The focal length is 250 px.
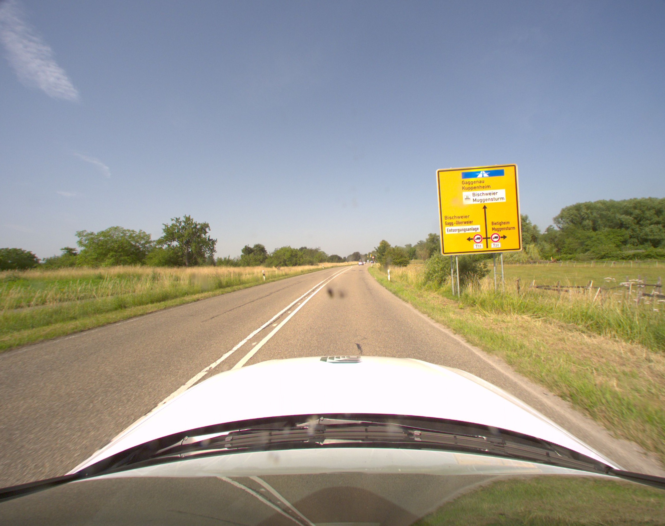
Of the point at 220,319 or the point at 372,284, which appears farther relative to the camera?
the point at 372,284

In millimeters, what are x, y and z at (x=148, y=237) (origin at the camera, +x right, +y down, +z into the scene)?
(-34032, -4219, 44795)

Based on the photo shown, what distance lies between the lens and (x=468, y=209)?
32.3 ft

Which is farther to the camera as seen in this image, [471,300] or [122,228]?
[122,228]

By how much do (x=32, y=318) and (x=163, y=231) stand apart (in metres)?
41.8

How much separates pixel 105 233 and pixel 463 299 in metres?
53.8

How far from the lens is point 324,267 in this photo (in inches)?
2222

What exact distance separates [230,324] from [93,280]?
2302 cm

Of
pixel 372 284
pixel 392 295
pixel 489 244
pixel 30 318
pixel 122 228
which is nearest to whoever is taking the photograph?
pixel 30 318

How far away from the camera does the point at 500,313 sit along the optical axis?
25.0ft

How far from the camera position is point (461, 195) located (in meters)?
9.89

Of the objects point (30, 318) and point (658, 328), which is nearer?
point (658, 328)

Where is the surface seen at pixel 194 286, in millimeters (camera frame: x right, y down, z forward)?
(-7670, 1339, 13362)

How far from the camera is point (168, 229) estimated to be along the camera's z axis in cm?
4209

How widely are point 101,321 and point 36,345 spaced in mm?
1753

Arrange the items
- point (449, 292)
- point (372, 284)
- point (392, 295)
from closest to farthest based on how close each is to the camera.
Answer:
point (449, 292) → point (392, 295) → point (372, 284)

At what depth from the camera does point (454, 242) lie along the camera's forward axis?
32.5 feet

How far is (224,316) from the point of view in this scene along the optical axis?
7403 mm

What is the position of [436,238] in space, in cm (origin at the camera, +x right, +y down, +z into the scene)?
(399, -90, 1002)

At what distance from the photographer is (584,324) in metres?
6.14

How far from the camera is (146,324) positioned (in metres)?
6.63

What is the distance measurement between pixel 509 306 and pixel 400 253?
28.3 m

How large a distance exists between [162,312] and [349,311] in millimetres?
6037
